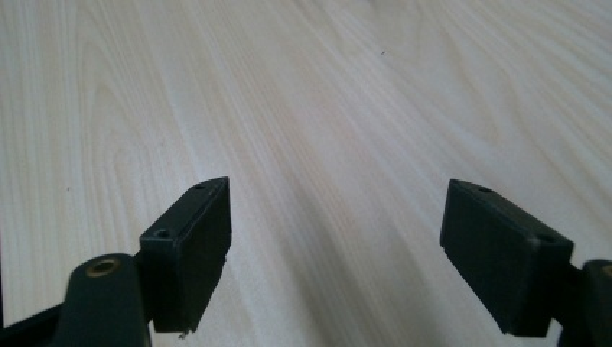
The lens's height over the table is 13.9cm.
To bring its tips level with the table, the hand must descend 3.2cm.
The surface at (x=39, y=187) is 0.0cm above the table.
